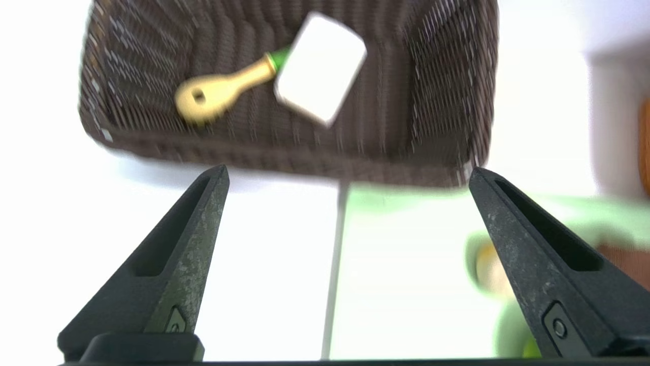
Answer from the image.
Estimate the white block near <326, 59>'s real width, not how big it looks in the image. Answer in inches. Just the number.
2.5
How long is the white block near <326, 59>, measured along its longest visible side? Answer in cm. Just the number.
9.3
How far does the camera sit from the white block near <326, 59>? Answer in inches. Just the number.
11.9
